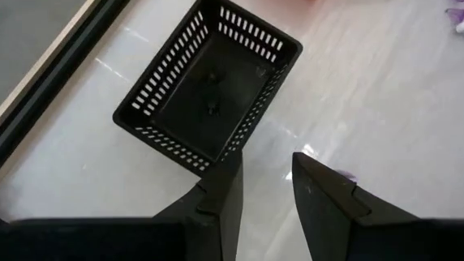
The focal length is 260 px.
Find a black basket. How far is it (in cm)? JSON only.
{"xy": [192, 107], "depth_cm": 28.6}
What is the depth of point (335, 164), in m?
0.289
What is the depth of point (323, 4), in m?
0.322
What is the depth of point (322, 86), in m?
0.304
